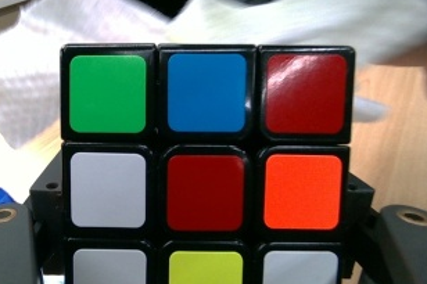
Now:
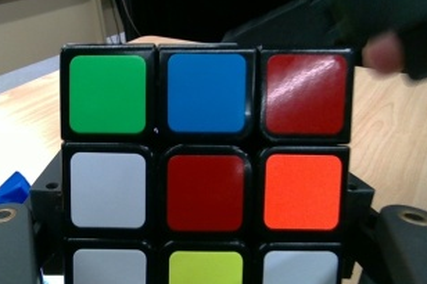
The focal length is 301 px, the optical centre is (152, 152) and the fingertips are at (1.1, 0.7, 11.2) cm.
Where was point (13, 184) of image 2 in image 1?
out of view
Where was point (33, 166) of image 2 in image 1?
[21, 181]
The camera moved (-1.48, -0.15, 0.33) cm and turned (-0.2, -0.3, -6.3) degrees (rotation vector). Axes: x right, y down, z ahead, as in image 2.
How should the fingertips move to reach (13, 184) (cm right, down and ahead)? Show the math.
In image 1: out of view, so can't triangulate
Depth ~ 21.7 cm
Right of the camera = (x - centre x) * depth / focal length = (13 - 152) * 21.7 / 301 = -10.0 cm
Down from the camera = (y - centre y) * depth / focal length = (184 - 152) * 21.7 / 301 = 2.3 cm
Offset = (right, down, depth) - fingertips = (-10.0, 2.3, 21.7) - (1.1, 0.7, 11.2) = (-11.1, 1.6, 10.5) cm
Between the fingers? no
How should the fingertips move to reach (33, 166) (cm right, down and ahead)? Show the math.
In image 1: (21, 181)
Lens distortion: small, but the point shifts too little to triangulate reliably
Depth ~ 30.1 cm
Right of the camera = (x - centre x) * depth / focal length = (33 - 152) * 30.1 / 301 = -11.9 cm
Down from the camera = (y - centre y) * depth / focal length = (166 - 152) * 30.1 / 301 = 1.4 cm
Offset = (right, down, depth) - fingertips = (-11.9, 1.4, 30.1) - (1.1, 0.7, 11.2) = (-13.0, 0.7, 18.9) cm
Between the fingers? no
